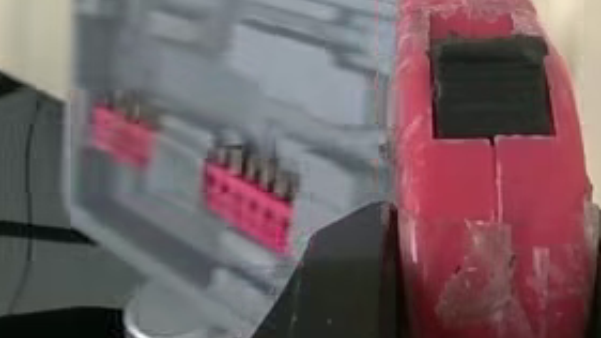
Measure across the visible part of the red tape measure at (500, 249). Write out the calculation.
Real span ≈ 1.7 cm
Opposite edges: (400, 252), (595, 248)
Span in the image = √((595 - 400)² + (252 - 248)²) = 195 px
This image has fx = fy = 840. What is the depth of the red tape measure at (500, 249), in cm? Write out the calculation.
Distance = focal length × real span / span in the image = 840 × 1.7 / 195 = 7.3 cm
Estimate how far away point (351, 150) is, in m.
0.240
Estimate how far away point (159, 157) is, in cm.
29.3
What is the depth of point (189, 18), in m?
0.290
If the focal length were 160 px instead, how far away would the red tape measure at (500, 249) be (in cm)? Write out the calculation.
Distance = focal length × real span / span in the image = 160 × 1.7 / 195 = 1.4 cm
